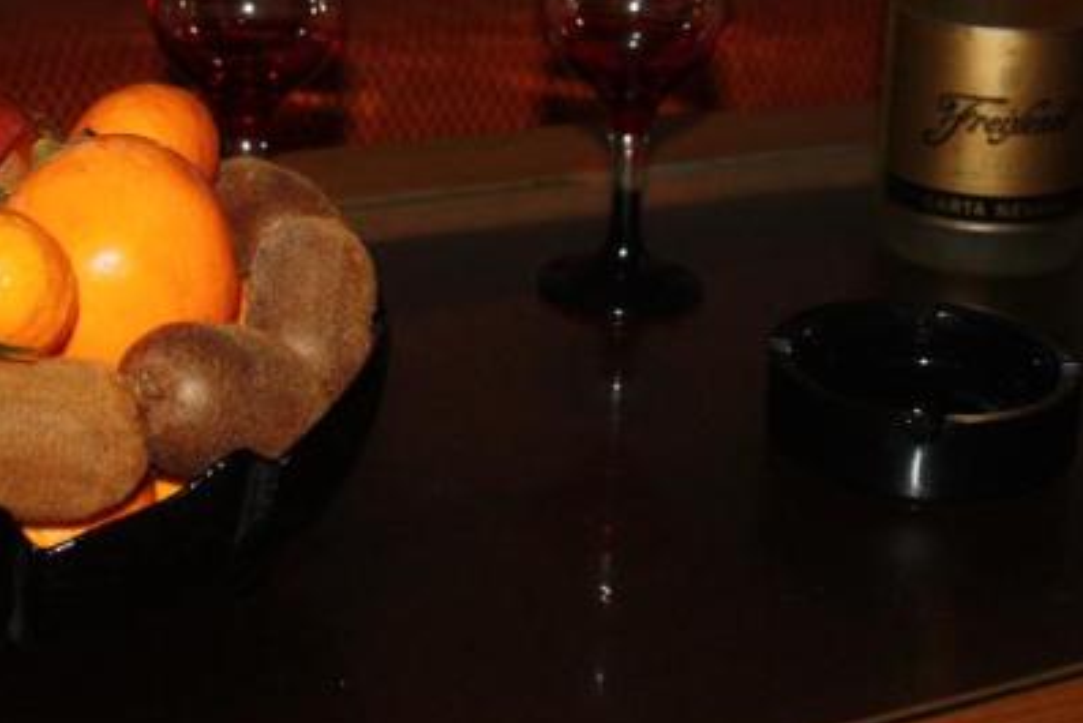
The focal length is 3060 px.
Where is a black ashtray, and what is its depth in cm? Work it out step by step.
Location: (923, 396)
Edge pixels: (767, 375), (1073, 421)
Apparent size = √((1073 - 767)² + (421 - 375)²) = 309 px
True size ≈ 10.2 cm
Distance = focal length · true size / apparent size = 3060 · 10.2 / 309 = 101.0 cm
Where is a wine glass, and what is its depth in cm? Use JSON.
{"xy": [628, 55], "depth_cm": 113.1}
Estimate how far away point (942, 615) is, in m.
0.92
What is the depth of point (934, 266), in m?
1.22
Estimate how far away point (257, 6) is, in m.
1.14
